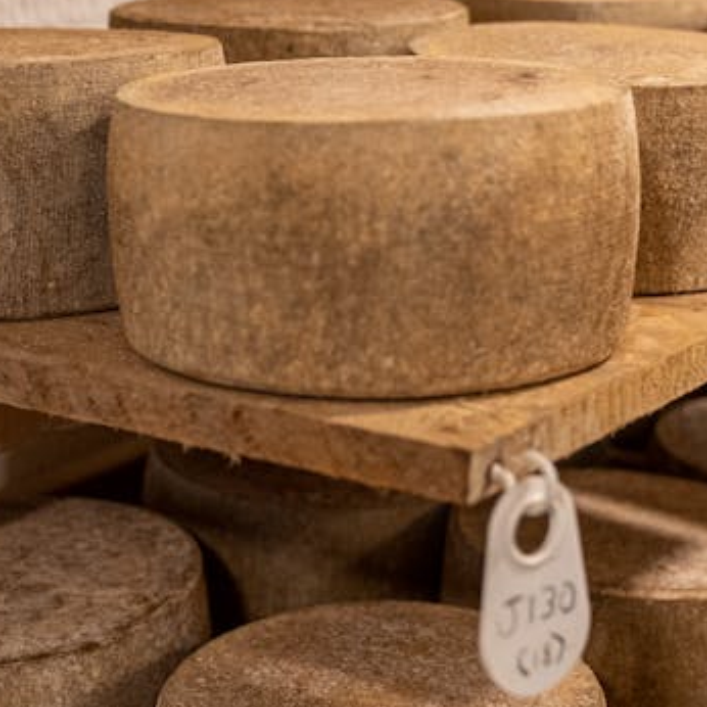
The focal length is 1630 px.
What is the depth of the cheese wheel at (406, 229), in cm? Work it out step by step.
Edge pixels: (107, 229), (640, 229)
Actual span ≈ 33.0 cm
Apparent span = 640 - 107 = 533 px
Depth = focal length × actual span / apparent span = 1630 × 33.0 / 533 = 100.9 cm
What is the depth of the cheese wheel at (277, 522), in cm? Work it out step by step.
Edge pixels: (142, 502), (441, 558)
Actual span ≈ 29.1 cm
Apparent span = √((441 - 142)² + (558 - 502)²) = 304 px
Depth = focal length × actual span / apparent span = 1630 × 29.1 / 304 = 156.0 cm
